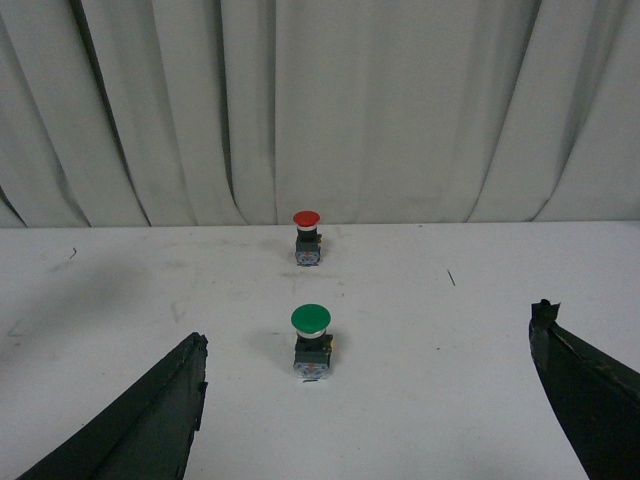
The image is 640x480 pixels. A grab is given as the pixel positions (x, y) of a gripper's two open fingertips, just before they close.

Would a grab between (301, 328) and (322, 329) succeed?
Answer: No

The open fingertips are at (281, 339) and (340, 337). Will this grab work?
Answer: Yes

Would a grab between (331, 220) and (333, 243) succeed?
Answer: No

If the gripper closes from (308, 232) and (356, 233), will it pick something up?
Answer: No

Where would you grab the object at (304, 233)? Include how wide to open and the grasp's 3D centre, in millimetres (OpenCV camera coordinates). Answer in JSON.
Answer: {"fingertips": [[287, 246], [325, 226]], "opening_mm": 80, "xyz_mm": [-19, -13, 582]}

